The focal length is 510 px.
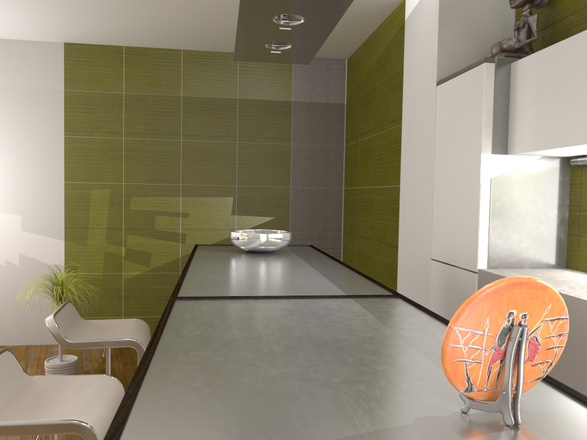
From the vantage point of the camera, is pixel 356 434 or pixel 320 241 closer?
pixel 356 434

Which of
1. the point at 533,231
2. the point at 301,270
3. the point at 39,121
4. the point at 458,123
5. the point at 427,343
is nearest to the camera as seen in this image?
the point at 427,343

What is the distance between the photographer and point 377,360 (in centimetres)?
90

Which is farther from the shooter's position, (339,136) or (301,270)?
(339,136)

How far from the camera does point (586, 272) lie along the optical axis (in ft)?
7.74

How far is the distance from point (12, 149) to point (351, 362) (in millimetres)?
4597

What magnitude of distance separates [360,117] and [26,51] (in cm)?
303

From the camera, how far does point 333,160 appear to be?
4.99 meters

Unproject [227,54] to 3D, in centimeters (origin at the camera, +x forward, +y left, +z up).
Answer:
(479, 62, 156)

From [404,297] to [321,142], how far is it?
12.0 feet

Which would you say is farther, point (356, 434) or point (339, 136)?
point (339, 136)

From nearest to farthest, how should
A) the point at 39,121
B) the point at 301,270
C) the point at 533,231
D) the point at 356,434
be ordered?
the point at 356,434 → the point at 301,270 → the point at 533,231 → the point at 39,121

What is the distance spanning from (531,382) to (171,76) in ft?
15.0

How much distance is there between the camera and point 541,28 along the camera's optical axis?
8.91ft

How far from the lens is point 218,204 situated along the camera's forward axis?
4.84 meters

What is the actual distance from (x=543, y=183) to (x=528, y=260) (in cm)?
38

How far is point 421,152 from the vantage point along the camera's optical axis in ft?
10.2

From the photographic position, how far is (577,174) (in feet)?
7.96

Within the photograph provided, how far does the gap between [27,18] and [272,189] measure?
2459 millimetres

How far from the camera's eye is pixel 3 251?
15.1 feet

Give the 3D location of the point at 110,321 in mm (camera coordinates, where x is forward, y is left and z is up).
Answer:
(2665, 957, -530)

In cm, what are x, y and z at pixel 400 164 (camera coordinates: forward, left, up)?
(346, -73, 38)

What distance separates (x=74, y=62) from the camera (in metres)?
4.59
